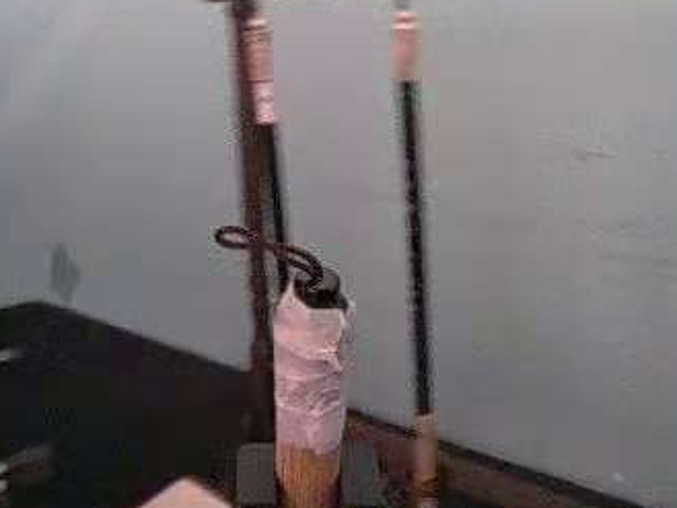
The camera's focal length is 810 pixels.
the surface at [439, 52] depth from viewpoint: 519 mm.
farther one between the surface at [554, 373] and the surface at [412, 227]: The surface at [554, 373].
measured depth of the surface at [634, 469]: 529 mm.
straight-line distance the surface at [412, 227] to the surface at [373, 5]: 238 mm.
camera depth of the surface at [130, 196]: 783 mm.
closest between the surface at [373, 5] and the surface at [661, 73]: The surface at [661, 73].
